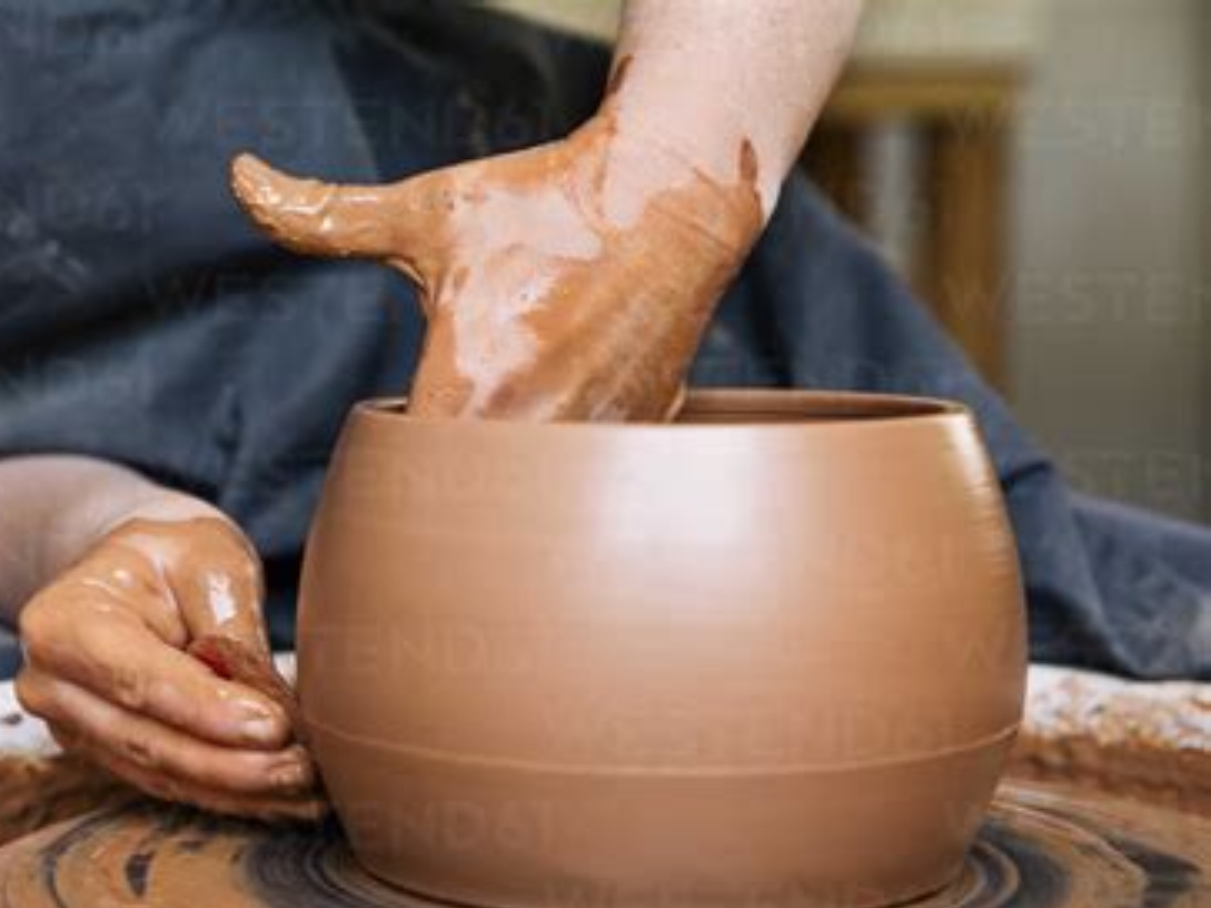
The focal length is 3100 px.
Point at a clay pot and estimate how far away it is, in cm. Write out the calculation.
Position in the image: (662, 652)
Endpoints: (301, 665), (1022, 645)
Span in pixels = sqrt((1022 - 301)**2 + (665 - 645)**2) = 721 px
Real span ~ 22.5 cm
Depth = focal length * real span / span in pixels = 3100 * 22.5 / 721 = 96.7 cm
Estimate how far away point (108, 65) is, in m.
1.399
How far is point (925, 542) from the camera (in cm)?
97.8
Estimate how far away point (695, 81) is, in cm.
105.0
